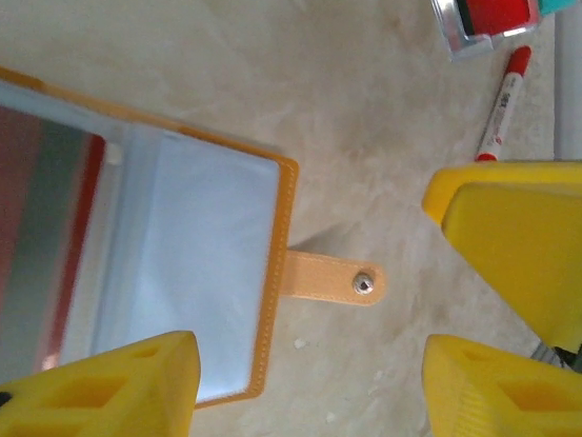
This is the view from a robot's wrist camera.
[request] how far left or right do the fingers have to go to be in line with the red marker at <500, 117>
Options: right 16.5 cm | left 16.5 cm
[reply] right 16.5 cm
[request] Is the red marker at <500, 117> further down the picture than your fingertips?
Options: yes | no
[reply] no
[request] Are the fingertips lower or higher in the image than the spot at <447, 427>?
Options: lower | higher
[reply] higher
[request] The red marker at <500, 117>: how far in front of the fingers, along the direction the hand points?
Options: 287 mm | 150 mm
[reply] 287 mm
